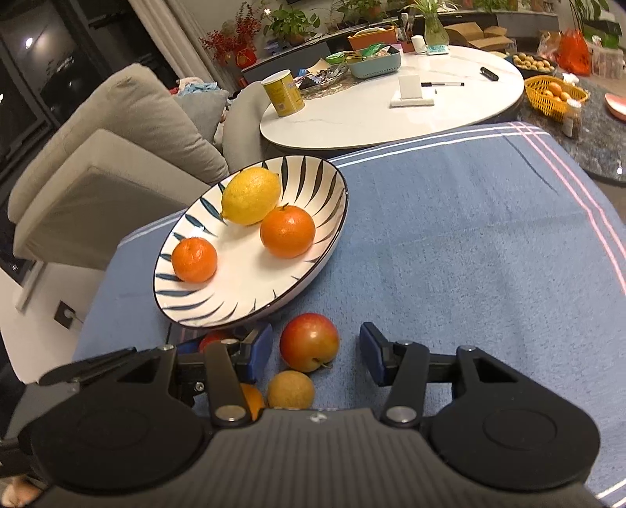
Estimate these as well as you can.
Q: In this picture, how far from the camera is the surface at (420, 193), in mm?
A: 217 mm
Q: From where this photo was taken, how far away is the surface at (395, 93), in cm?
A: 57.7 cm
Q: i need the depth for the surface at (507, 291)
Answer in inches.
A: 5.7 in
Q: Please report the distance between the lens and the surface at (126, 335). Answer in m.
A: 0.249 m
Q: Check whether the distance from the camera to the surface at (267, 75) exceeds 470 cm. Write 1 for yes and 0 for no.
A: 0
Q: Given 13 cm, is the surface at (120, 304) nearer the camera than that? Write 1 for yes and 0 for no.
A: 0
